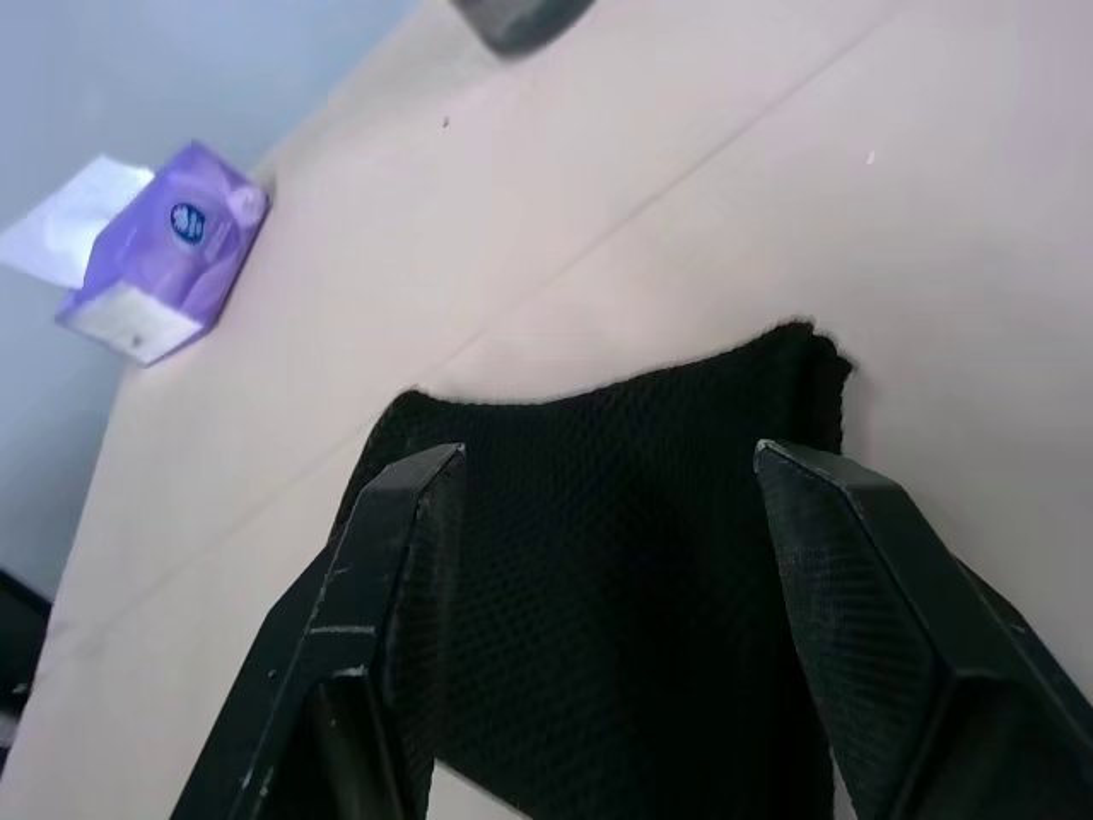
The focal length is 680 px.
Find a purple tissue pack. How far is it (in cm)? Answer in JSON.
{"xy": [168, 257], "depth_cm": 42.8}
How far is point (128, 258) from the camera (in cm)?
41.4
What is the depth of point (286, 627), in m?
0.063
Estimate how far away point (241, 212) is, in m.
0.471
